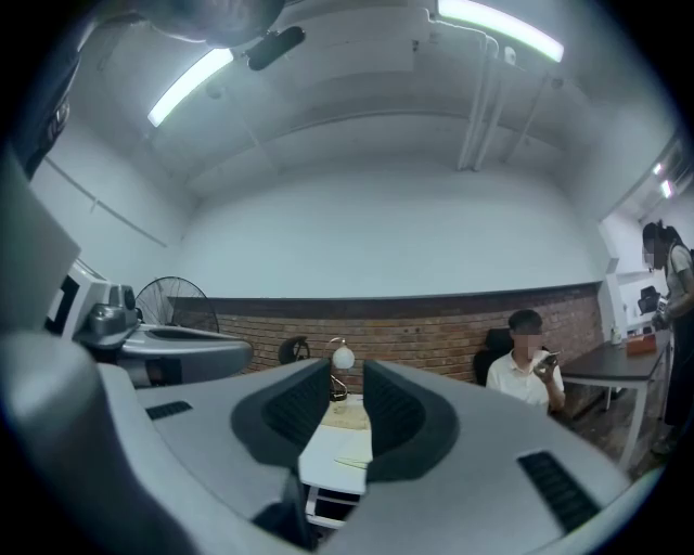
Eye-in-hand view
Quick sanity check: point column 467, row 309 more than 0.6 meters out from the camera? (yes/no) Yes
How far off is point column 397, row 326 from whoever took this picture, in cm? 115.0 centimeters
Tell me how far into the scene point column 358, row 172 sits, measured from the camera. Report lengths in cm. 158.4 centimeters
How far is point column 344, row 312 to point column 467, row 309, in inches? 38.1 inches
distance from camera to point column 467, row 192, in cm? 130.4 centimeters
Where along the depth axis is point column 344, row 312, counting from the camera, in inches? 49.3 inches
